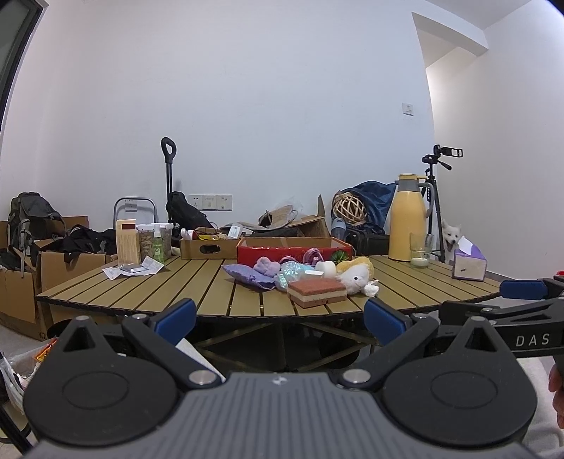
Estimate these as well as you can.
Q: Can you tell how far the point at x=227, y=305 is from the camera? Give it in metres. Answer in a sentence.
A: The camera is 0.47 metres from the point at x=227, y=305.
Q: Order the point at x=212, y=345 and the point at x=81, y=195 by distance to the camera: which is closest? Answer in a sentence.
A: The point at x=212, y=345 is closer.
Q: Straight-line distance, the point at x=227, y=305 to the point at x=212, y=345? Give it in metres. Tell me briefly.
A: Roughly 0.13 metres in a straight line.
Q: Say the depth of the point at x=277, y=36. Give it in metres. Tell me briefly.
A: Maybe 1.36 metres.
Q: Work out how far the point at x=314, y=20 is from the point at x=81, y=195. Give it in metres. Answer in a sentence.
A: The distance is about 1.97 metres.
